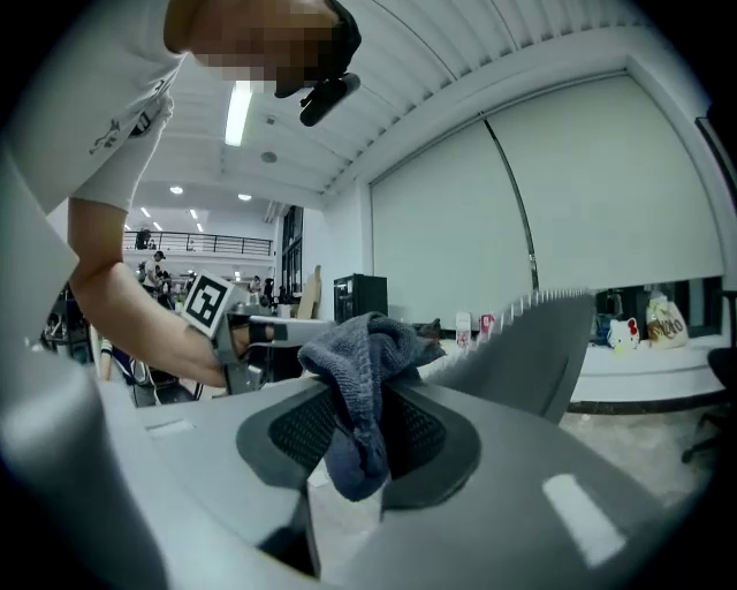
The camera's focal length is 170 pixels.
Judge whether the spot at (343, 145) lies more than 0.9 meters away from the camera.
Yes.

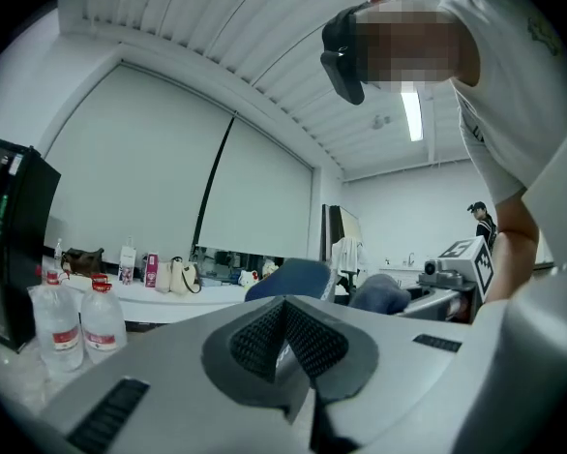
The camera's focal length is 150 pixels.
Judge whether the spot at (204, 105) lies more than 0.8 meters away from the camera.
Yes.

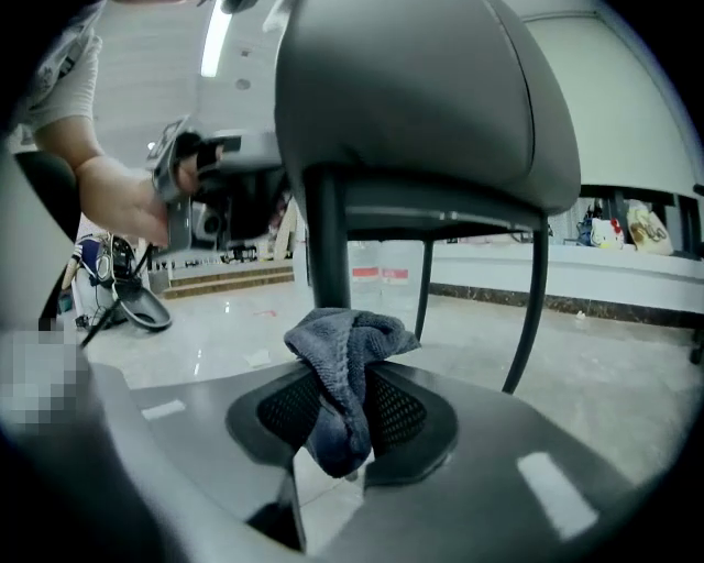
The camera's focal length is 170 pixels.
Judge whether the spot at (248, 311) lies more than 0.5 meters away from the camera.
Yes.

